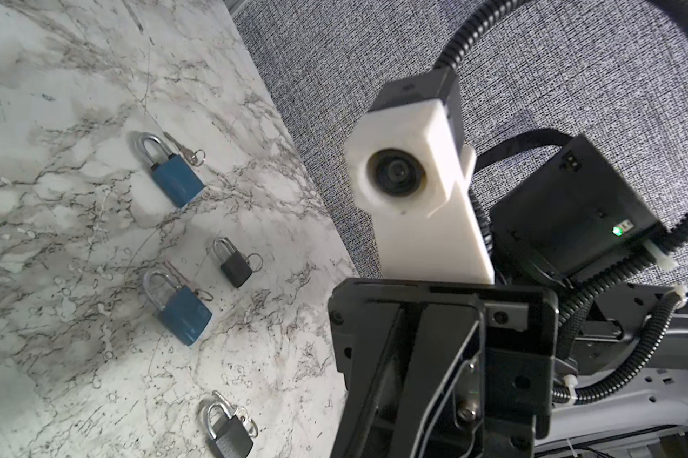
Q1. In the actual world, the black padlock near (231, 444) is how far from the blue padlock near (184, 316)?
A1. About 0.102 meters.

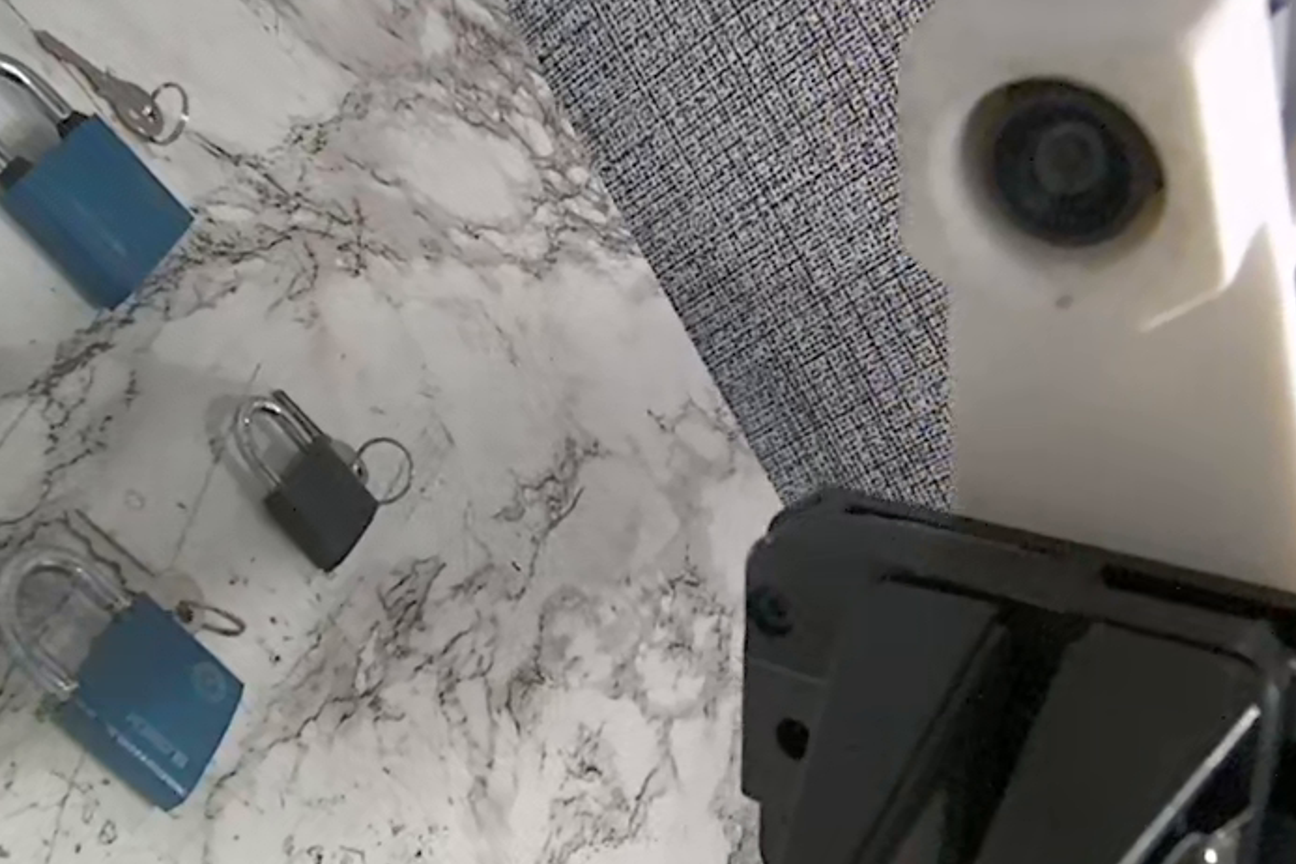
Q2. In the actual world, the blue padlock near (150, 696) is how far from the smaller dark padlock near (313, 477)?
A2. About 0.101 meters.

